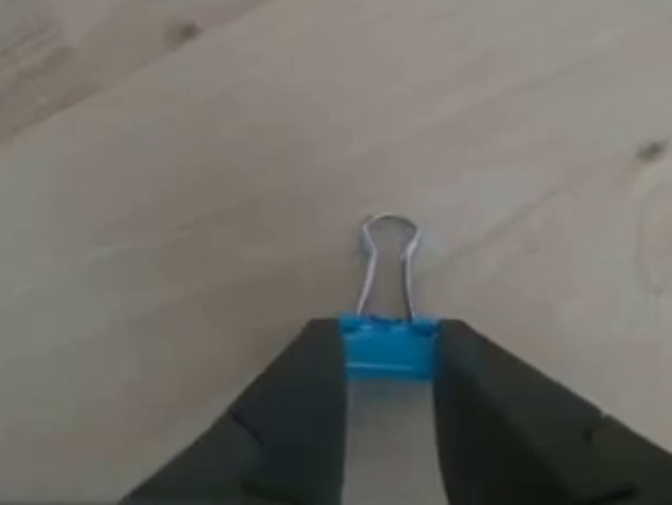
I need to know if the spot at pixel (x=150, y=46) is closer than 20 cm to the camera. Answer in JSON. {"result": true}
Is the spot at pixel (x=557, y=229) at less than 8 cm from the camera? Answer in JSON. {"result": false}
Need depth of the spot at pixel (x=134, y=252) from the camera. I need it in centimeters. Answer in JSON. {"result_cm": 10.2}
